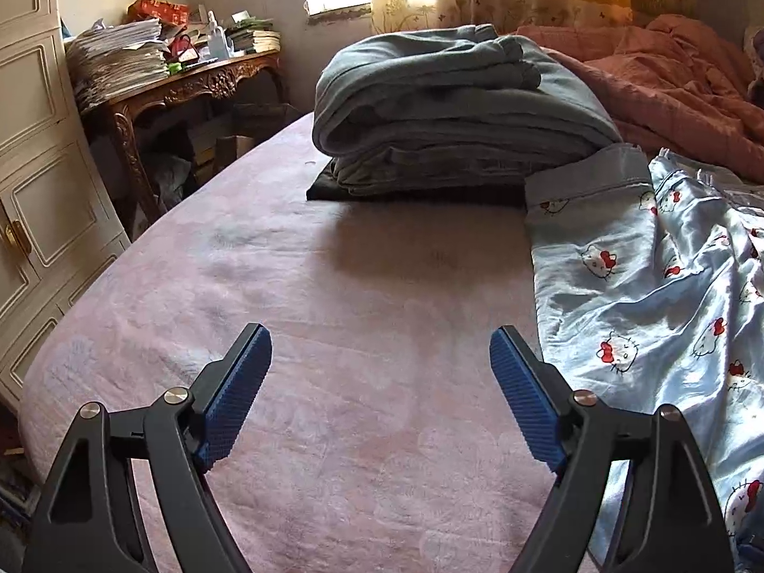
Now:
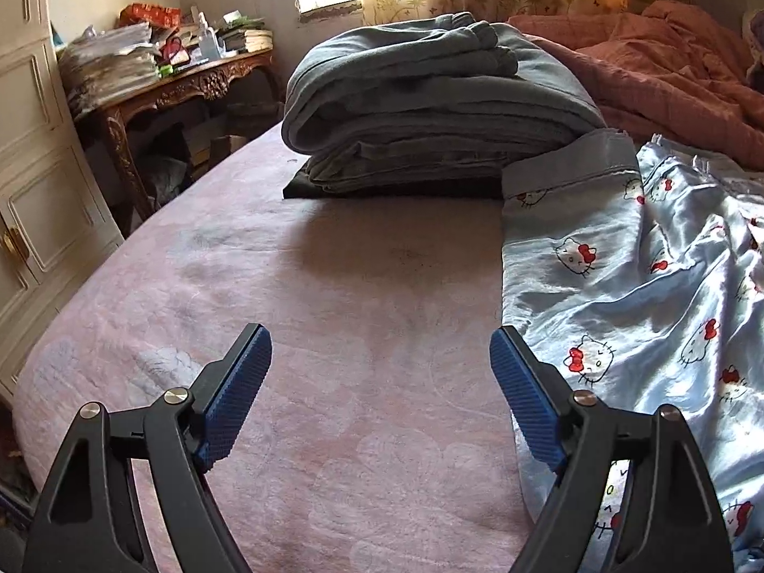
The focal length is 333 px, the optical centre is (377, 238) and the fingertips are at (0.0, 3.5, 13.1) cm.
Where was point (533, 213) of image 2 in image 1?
[556, 221]
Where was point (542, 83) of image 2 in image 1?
[563, 97]
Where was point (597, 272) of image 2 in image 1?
[618, 277]
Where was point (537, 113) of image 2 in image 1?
[559, 126]
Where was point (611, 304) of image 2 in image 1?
[632, 305]
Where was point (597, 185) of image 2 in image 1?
[614, 195]
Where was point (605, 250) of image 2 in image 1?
[624, 256]
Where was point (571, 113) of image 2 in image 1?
[590, 126]
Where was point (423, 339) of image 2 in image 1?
[462, 337]
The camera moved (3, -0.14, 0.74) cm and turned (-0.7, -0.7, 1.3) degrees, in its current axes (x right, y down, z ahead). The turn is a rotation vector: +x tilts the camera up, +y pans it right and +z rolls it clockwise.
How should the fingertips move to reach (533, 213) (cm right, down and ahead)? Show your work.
Same point in image 1: (556, 221)
Lens distortion: too large to triangulate
Depth by eye ≈ 24.4 cm
Right of the camera ≈ 12.4 cm
Down from the camera ≈ -2.0 cm
From the fingertips = (right, down, depth) − fingertips = (12.4, -2.0, 24.4) − (0.0, 3.5, 13.1) = (12.4, -5.5, 11.3) cm
Would the fingertips close on that exact spot? no
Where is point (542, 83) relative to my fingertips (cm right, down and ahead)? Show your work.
Same point in image 1: (563, 97)
Lens distortion: too large to triangulate
Depth by eye ≈ 25.4 cm
Right of the camera ≈ 15.1 cm
Down from the camera ≈ -14.2 cm
From the fingertips = (right, down, depth) − fingertips = (15.1, -14.2, 25.4) − (0.0, 3.5, 13.1) = (15.1, -17.7, 12.3) cm
Would the fingertips close on that exact spot? no
